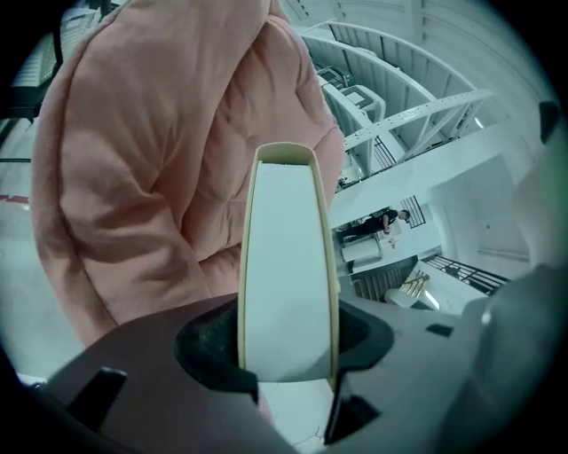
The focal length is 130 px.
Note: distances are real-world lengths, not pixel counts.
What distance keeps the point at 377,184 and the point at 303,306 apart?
41.66 inches

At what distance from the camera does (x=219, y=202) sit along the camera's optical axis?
249mm

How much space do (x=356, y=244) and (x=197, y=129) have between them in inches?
111.96

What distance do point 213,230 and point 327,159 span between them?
42.5 centimetres

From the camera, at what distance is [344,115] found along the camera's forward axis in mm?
610

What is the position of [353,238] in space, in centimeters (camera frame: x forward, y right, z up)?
(271.0, 152.2, -25.0)

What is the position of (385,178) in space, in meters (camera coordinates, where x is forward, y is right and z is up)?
(0.789, 0.727, 0.349)

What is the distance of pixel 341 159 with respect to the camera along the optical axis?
464mm

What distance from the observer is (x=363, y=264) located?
248.2 cm

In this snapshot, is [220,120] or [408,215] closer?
[220,120]

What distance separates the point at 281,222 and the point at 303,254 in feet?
0.096

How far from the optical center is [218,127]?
0.522 feet

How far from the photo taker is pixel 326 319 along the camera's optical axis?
0.074 m

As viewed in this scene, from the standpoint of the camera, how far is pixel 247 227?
3.86 inches

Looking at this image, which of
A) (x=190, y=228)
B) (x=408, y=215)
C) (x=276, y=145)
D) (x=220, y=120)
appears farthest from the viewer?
(x=408, y=215)

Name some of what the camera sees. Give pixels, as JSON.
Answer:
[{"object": "pink cushion", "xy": [134, 160]}]

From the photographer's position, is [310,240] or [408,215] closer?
[310,240]

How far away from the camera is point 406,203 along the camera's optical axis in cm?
436.4
